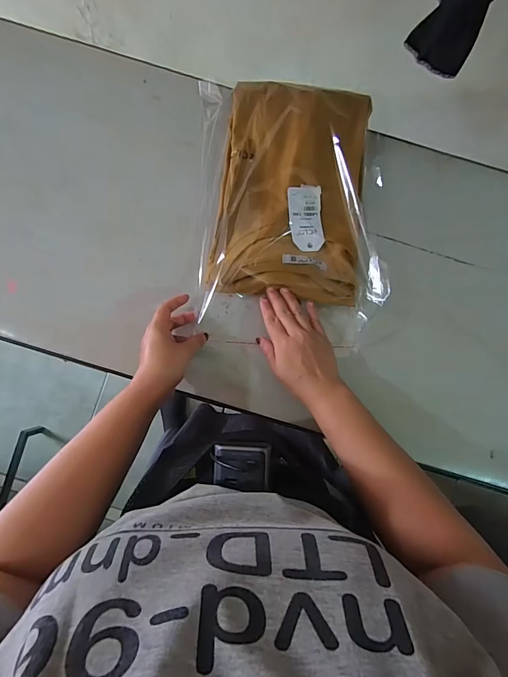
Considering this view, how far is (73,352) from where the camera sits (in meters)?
0.518

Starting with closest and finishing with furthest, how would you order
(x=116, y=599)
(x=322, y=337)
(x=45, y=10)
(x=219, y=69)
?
(x=116, y=599), (x=322, y=337), (x=219, y=69), (x=45, y=10)

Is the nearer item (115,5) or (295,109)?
(295,109)

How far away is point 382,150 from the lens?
54.9 centimetres

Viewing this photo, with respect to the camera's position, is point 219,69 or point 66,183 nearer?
point 66,183

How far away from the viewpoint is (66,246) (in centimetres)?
57.8

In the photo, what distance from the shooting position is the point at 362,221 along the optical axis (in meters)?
0.510

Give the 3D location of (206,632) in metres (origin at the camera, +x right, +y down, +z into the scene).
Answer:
(-0.024, 0.151, 0.194)

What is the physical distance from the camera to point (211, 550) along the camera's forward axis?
0.240 m

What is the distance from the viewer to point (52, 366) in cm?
120.6

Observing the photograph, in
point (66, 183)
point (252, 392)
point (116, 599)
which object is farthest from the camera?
point (66, 183)

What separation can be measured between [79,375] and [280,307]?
926 millimetres

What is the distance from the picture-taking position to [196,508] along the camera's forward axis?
29.3 cm

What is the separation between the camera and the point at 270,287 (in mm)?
504

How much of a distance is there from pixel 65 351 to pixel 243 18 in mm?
984

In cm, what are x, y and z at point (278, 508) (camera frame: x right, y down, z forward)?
(1.9, 13.7, 30.3)

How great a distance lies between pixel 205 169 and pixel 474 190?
15.99 inches

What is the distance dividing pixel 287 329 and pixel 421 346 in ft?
0.653

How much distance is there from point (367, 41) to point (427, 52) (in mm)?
606

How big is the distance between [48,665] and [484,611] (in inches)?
10.68

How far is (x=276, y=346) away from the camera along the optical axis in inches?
18.58

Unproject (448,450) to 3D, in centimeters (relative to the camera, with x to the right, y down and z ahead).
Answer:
(26.4, 15.2, 51.3)

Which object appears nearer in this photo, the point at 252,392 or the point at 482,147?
the point at 252,392
